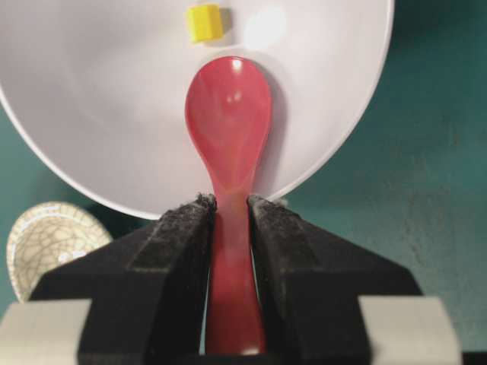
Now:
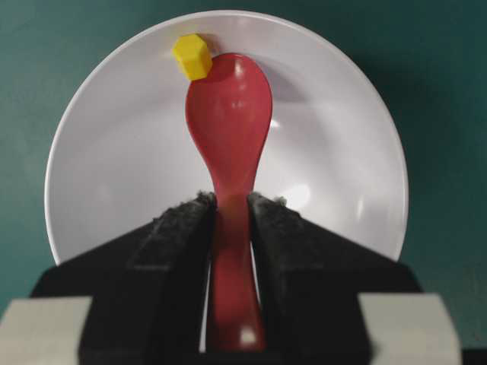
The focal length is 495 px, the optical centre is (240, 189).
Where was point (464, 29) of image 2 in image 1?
out of view
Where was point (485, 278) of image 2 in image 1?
[459, 127]
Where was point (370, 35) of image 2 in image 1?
out of view
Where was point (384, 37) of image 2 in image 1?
out of view
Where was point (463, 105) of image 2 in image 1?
out of view
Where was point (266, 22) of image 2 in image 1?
out of view
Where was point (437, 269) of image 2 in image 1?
[411, 116]
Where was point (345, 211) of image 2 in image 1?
[319, 41]
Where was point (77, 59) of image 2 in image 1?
out of view
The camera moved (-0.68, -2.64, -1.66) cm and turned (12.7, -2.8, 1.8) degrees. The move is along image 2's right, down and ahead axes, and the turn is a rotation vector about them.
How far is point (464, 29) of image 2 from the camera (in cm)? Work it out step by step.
In image 1: out of view, so can't triangulate
Depth ≈ 24.8 cm
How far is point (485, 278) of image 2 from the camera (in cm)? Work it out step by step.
In image 1: (459, 127)
Lens distortion: small
With the camera's turn undone = (459, 127) rotated by (-12.7, 2.8, -1.8) degrees = (487, 230)
Parallax in y = 230 - 278 = -48 px
Pixels from centre = 230 - 189 = 41 px
Depth = (focal length * move down - pixels from centre * move ahead) / parallax = (495 * (-2.64) - 41 * (-1.66)) / (-48) = (-1306.8 - (-68.06)) / (-48) = -1238.74 / (-48) = 25.8 cm
